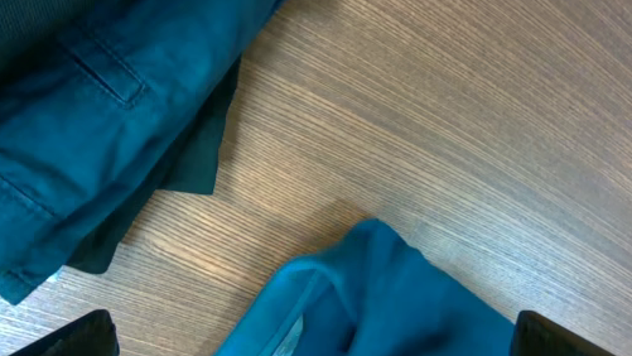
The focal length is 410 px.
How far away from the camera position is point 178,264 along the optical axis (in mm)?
259

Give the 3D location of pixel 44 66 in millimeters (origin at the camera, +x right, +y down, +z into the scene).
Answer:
(-109, -45, 164)

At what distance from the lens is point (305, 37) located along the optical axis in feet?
0.84

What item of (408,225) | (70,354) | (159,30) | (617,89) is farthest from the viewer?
(617,89)

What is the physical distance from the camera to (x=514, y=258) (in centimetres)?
32.4

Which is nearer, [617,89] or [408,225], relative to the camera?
[408,225]

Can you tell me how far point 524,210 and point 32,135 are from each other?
0.32 meters

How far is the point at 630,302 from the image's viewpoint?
364 mm

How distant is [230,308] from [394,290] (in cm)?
11.0

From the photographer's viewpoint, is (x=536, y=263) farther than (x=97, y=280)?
Yes

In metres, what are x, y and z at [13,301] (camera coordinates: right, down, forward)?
(-0.132, 0.053, 0.175)

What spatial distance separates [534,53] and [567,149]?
0.08 metres

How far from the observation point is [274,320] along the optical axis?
0.27 meters

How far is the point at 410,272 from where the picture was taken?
27.4cm

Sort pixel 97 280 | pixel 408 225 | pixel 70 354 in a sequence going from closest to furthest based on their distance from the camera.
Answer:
1. pixel 70 354
2. pixel 97 280
3. pixel 408 225

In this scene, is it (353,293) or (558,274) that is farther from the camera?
(558,274)

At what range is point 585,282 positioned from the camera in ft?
1.14

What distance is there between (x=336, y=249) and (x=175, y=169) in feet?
0.37

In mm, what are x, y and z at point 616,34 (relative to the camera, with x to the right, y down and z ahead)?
(234, -111, 316)

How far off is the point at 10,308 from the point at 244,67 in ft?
0.65

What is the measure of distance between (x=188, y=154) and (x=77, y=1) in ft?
0.33

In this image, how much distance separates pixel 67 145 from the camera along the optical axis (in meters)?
0.17

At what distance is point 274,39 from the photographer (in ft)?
0.83
